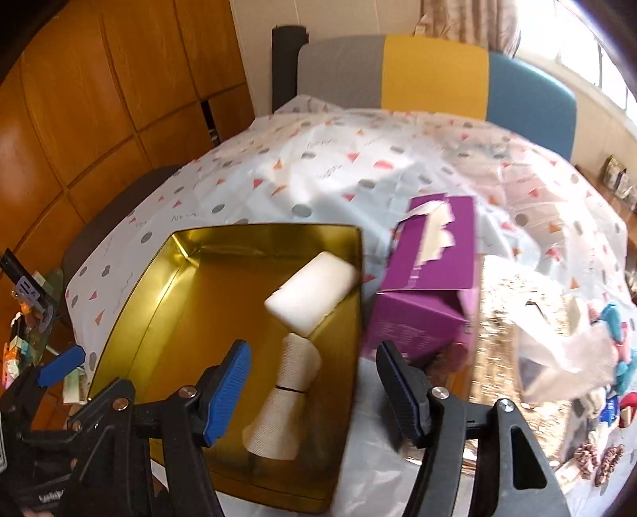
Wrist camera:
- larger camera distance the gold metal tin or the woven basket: gold metal tin
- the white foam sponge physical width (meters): 0.06
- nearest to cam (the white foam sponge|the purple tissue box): purple tissue box
